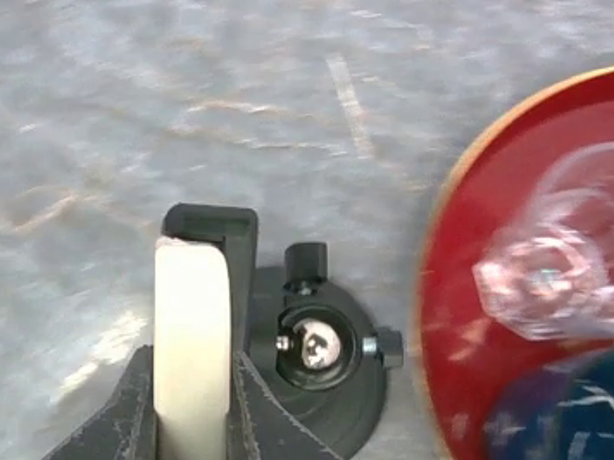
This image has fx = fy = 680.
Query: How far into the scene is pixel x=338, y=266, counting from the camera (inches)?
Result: About 14.9 inches
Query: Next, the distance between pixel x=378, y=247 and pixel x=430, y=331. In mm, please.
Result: About 54 millimeters
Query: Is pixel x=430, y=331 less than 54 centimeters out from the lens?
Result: Yes
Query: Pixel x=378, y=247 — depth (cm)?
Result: About 38.4 centimeters
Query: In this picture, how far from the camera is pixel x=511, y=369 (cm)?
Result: About 36.9 centimeters
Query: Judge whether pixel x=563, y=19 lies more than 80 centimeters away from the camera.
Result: No
